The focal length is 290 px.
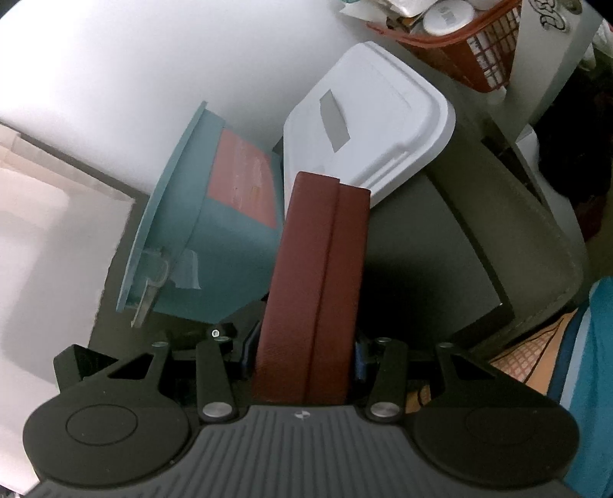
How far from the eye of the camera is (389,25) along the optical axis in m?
0.23

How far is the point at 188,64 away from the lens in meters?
0.37

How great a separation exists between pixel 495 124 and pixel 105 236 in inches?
28.51

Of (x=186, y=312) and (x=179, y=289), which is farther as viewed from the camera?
(x=186, y=312)

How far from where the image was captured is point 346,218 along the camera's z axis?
0.10m

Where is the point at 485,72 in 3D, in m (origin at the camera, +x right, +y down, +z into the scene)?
(0.160, -0.165, 0.170)

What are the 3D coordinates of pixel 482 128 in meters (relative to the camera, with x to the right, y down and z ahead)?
(0.344, -0.254, 0.424)

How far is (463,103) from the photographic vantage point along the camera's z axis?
0.41m

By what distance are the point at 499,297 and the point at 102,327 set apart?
0.46 metres

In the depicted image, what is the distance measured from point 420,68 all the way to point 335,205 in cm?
47.1

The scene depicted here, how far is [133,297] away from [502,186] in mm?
350

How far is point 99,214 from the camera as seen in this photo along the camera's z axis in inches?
17.60

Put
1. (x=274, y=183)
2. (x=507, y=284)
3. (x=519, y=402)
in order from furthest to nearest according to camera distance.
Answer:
(x=274, y=183) > (x=507, y=284) > (x=519, y=402)

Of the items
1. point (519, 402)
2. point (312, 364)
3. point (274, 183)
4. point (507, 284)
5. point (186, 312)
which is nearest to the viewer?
point (519, 402)

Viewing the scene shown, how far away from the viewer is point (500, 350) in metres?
0.14

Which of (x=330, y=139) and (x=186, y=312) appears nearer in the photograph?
(x=330, y=139)

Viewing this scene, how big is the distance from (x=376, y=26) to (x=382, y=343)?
0.35 m

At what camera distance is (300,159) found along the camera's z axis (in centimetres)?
30.4

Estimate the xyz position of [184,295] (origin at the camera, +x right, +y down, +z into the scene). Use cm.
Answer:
(-12.2, 3.6, 27.1)

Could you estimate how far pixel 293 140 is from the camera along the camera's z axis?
0.35m

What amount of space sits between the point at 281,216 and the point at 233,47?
31.4 centimetres

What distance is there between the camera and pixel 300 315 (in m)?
0.10

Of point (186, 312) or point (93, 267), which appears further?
point (93, 267)
